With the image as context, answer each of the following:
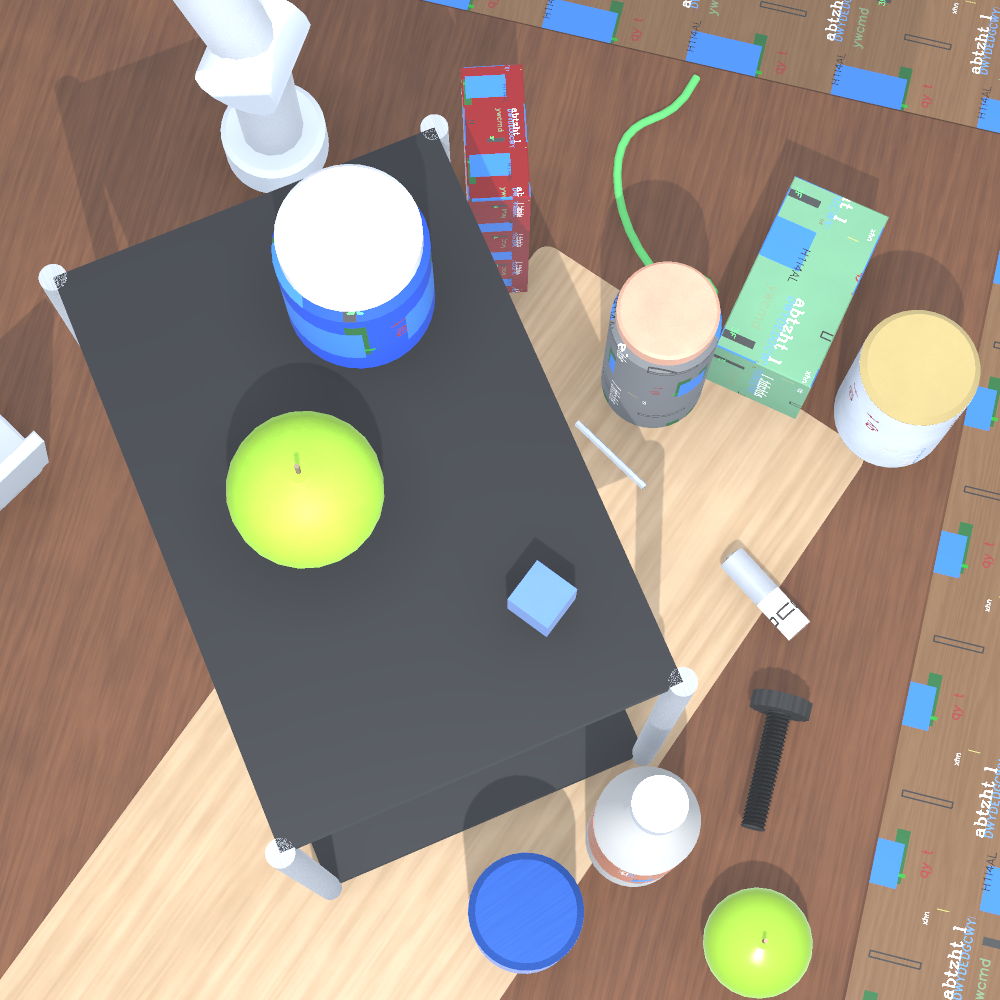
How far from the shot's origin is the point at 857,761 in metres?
1.32

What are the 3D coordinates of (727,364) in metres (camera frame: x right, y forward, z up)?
(0.146, 1.335, 0.087)

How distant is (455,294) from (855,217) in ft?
1.20

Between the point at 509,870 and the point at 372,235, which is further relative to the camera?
the point at 509,870

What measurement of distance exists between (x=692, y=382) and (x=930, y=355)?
0.15 meters

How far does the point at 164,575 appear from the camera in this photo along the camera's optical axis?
4.432 ft

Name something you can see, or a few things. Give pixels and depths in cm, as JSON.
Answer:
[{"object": "battery", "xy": [765, 593], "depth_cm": 132.9}, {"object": "bottle", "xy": [642, 826], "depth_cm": 108.4}]

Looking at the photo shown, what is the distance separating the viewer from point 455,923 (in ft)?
4.26

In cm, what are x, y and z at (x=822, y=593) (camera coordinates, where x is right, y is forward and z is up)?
(20.9, 134.8, -6.1)

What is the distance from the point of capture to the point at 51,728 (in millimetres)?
1327

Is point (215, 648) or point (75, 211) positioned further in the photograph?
point (75, 211)

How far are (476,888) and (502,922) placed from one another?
24 mm

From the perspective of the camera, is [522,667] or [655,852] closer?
[522,667]

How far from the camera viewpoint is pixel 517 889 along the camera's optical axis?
118.2 centimetres

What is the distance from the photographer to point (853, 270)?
4.339 ft

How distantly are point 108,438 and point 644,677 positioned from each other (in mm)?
494

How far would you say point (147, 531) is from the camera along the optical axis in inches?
53.46

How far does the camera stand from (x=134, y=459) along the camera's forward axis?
105.5 cm
